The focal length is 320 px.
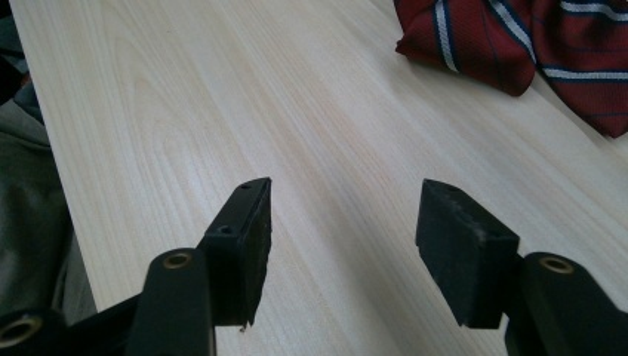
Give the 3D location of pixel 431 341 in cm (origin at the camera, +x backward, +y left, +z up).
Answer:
(-13.2, -4.9, -6.7)

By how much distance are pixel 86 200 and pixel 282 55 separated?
142 millimetres

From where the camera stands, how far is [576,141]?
0.472ft

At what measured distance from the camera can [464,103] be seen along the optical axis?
159mm

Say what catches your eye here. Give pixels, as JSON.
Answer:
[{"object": "red tie", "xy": [533, 37]}]

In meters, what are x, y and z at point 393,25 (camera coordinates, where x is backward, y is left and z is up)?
(-0.180, -0.045, 0.086)

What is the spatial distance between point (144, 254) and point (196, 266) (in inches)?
4.79

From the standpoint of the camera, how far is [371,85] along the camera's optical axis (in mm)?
172

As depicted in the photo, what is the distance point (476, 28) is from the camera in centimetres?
14.0

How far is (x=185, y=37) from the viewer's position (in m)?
0.207

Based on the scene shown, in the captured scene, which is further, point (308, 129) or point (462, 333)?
point (308, 129)

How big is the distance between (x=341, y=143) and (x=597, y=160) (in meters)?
0.114

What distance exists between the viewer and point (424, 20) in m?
0.144

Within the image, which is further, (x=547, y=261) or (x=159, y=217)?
(x=159, y=217)

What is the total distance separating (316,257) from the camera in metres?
0.151

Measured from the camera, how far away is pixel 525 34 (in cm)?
14.5

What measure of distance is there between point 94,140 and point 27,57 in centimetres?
10.4

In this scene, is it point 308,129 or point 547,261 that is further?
point 308,129
